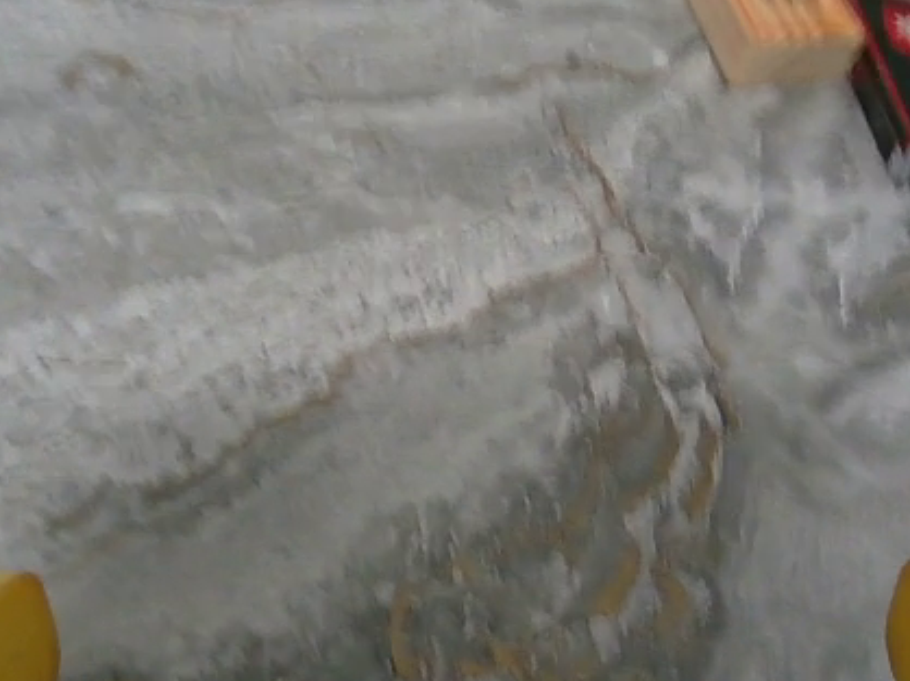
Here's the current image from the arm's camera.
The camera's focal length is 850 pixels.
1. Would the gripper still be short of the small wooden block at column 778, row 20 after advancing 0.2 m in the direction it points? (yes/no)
no
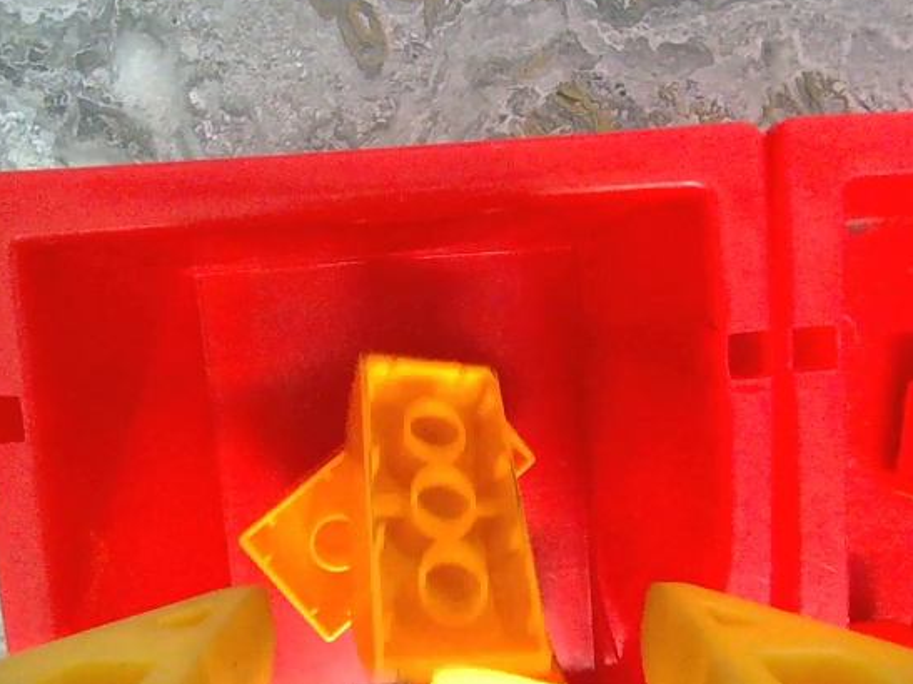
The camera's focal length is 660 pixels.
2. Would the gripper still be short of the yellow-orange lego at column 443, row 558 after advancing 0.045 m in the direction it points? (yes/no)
no
